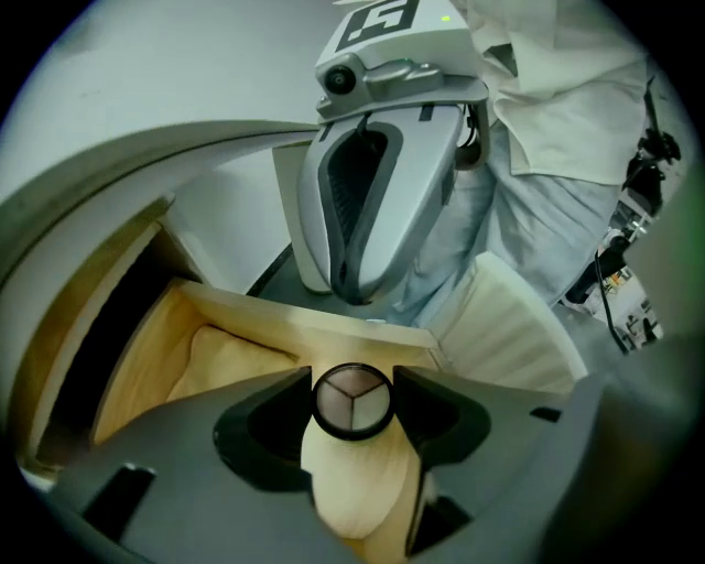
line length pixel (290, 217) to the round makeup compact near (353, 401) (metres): 0.648
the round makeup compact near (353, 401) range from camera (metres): 0.079
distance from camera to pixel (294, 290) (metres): 0.865
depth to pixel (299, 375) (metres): 0.080
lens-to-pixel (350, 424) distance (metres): 0.070
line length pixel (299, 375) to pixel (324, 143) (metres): 0.131
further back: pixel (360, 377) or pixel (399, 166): pixel (360, 377)
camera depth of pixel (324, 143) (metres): 0.079
